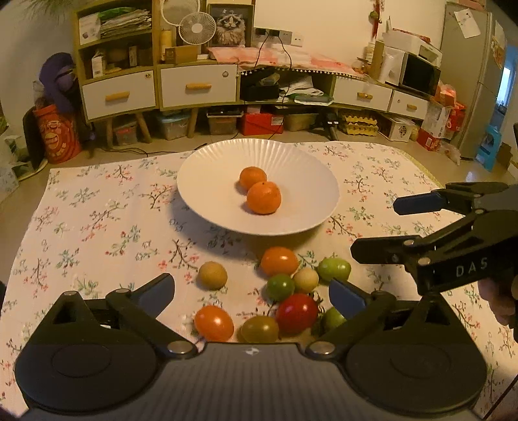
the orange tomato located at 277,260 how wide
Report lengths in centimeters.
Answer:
3.8
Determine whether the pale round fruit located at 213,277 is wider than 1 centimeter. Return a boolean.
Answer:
True
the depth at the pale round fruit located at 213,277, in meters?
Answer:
0.223
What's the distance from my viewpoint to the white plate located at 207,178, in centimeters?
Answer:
32.3
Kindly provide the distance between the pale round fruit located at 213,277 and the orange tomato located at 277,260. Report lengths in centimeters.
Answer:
6.5
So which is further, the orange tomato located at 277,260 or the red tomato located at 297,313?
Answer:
orange tomato
